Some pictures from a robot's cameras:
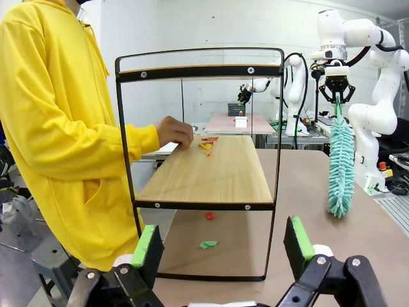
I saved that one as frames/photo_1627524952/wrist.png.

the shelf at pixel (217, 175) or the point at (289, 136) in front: The shelf at pixel (217, 175)
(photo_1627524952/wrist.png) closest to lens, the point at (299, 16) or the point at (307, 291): The point at (307, 291)
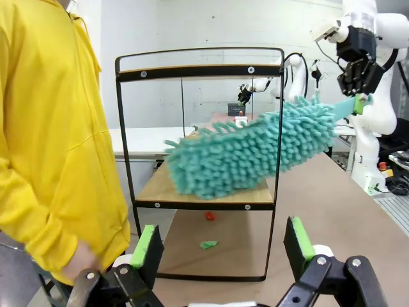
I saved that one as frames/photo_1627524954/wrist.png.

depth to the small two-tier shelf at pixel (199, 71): 0.255 m
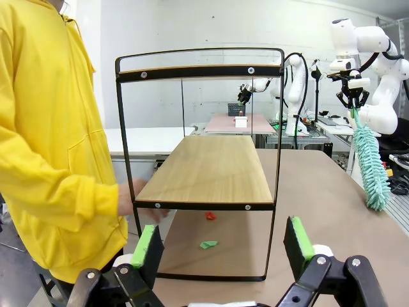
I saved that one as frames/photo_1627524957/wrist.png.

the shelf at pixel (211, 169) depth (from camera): 0.430 m
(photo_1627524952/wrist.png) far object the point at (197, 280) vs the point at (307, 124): The point at (307, 124)
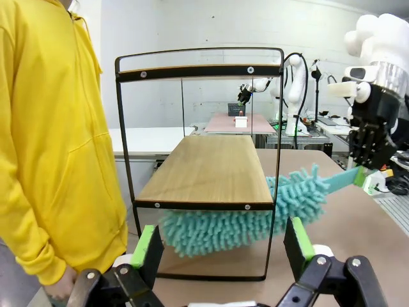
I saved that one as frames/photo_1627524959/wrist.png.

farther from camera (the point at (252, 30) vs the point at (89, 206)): The point at (252, 30)
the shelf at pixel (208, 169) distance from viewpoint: 0.429 m
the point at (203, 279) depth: 0.373 m
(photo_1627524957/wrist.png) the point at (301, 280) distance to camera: 0.080 m
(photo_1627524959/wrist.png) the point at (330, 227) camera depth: 0.490 m
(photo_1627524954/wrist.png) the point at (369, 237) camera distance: 0.425 m
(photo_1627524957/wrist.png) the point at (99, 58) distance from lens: 1.588 m
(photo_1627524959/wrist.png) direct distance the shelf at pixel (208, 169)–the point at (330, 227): 0.331 m
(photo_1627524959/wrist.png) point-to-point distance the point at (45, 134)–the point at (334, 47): 3.810 m
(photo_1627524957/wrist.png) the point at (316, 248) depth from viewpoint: 0.104 m
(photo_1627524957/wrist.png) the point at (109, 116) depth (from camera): 1.870 m
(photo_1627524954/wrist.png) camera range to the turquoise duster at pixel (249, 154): 0.303 m
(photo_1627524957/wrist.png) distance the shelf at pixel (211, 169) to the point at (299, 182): 0.432 m
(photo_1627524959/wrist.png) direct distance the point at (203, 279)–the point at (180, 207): 0.153 m
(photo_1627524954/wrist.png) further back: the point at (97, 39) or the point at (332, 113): The point at (97, 39)
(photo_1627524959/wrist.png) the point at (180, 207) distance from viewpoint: 0.322 m
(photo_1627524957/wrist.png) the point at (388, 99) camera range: 0.713 m
